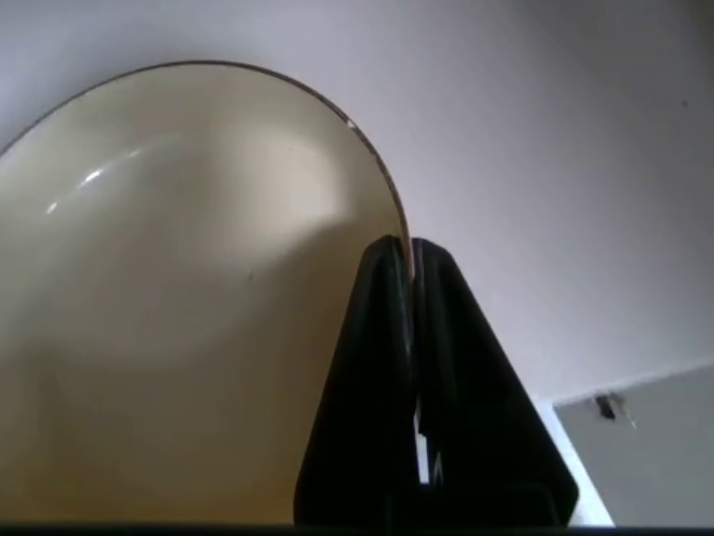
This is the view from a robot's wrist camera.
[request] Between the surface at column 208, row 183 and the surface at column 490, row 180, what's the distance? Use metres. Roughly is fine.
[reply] 0.09 m
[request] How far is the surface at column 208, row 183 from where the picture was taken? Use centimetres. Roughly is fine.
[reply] 15 cm
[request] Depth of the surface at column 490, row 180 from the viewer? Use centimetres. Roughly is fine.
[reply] 16 cm
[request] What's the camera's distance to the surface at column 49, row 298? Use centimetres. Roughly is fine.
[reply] 15 cm
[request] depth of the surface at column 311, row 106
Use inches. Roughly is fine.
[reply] 5 in
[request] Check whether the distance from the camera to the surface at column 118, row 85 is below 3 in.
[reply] Nope
